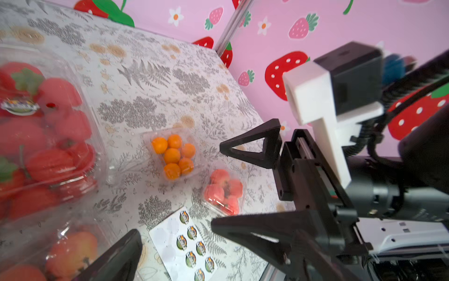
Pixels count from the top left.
How far is the sticker sheet at x=181, y=247 from the end effector fingertips? No need to be exact. Approximately 8 inches.
What's the distance between the gripper's fingertips and the strawberry box at x=53, y=160? No need to be exact. Approximately 8 inches.
